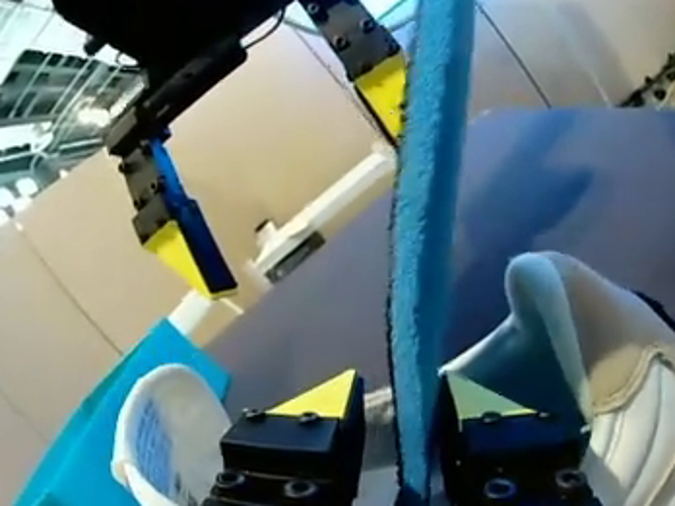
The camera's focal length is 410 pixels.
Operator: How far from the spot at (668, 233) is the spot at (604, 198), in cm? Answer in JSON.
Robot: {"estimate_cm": 8.9}
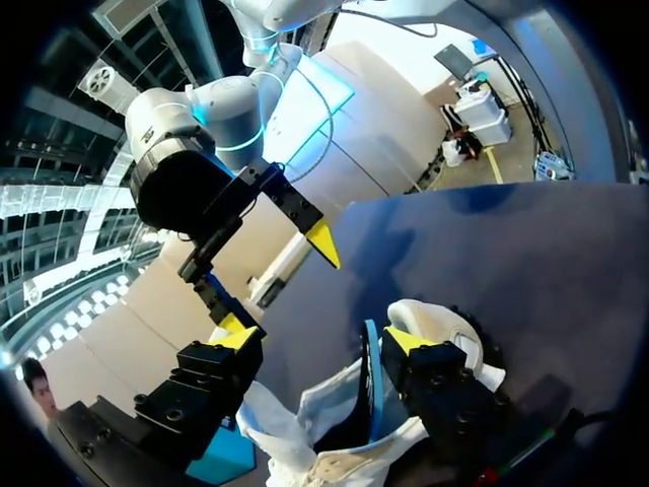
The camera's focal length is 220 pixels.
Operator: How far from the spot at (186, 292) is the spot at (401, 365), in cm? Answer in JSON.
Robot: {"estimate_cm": 263.6}
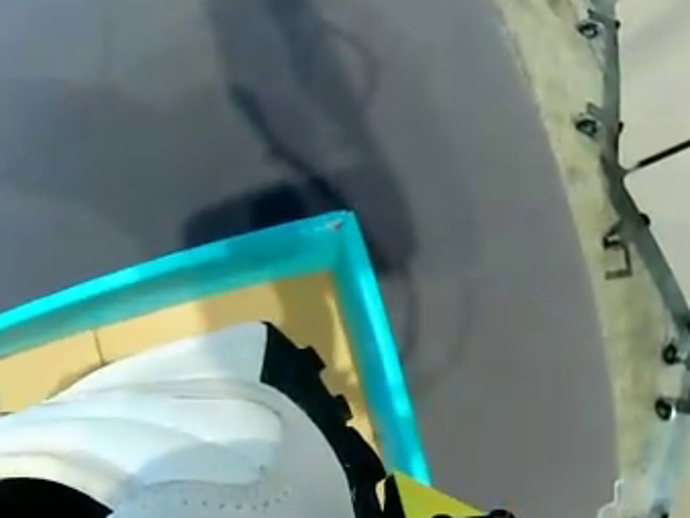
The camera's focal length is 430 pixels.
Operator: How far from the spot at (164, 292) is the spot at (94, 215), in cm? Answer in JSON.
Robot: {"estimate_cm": 14.3}
